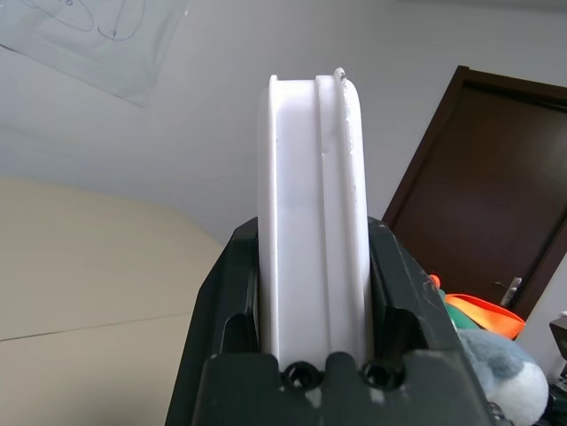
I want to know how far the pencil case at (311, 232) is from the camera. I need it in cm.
8.5 cm
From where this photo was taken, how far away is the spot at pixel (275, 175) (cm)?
9.0 cm
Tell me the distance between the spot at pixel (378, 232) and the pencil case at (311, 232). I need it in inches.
0.9 in
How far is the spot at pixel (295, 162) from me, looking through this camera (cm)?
9.0 cm
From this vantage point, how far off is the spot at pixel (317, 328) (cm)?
8.1 cm
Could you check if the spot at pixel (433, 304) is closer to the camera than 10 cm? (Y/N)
Y
